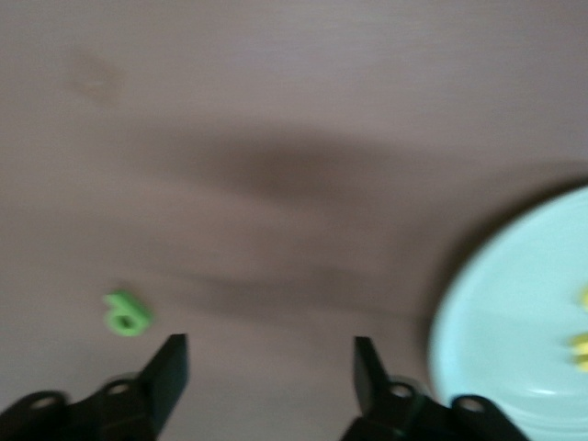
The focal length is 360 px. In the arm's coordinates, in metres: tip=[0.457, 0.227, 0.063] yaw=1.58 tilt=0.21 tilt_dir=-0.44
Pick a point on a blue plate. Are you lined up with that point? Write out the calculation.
Blue plate: pixel (511, 312)
Going straight down, the gripper lands at: (288, 282)
Gap right in the picture ≈ 0.136 m
Gap up in the picture ≈ -0.012 m
Picture right, in the arm's axes = (cos(yaw), sin(yaw)) = (cos(1.58), sin(1.58)) = (-0.009, 1.000)
Picture up, in the arm's axes = (-sin(yaw), cos(yaw)) = (-1.000, -0.009)
Move = gap right × picture right + gap up × picture up = 0.136 × (-0.009, 1.000) + (-0.012) × (-1.000, -0.009) = (0.011, 0.136) m
Target = tip + move = (0.457, 0.227) + (0.011, 0.136) = (0.468, 0.363) m
Distance to move = √(0.011² + 0.136²) = 0.136 m
Lined up (within 0.02 m)? 0.136 ≥ 0.02, so no
